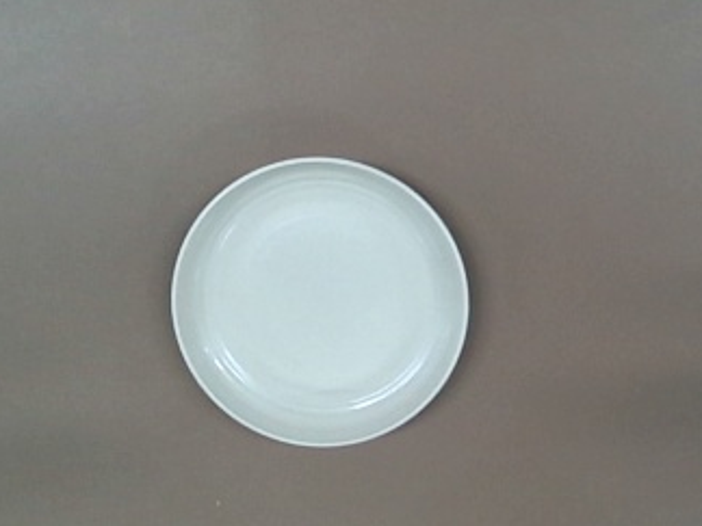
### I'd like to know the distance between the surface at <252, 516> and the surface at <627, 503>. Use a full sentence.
The direct distance between the surface at <252, 516> and the surface at <627, 503> works out to 10.7 inches.

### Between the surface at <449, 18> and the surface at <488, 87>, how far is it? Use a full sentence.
As the crow flies, the surface at <488, 87> to the surface at <449, 18> is 2.0 inches.

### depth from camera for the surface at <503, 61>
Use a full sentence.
The z-distance from the camera to the surface at <503, 61> is 21.5 inches.

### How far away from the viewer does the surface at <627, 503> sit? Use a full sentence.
In camera coordinates, the surface at <627, 503> has a depth of 23.3 inches.

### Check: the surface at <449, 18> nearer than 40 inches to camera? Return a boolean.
true

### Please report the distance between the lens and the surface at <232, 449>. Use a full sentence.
The distance between the lens and the surface at <232, 449> is 24.1 inches.

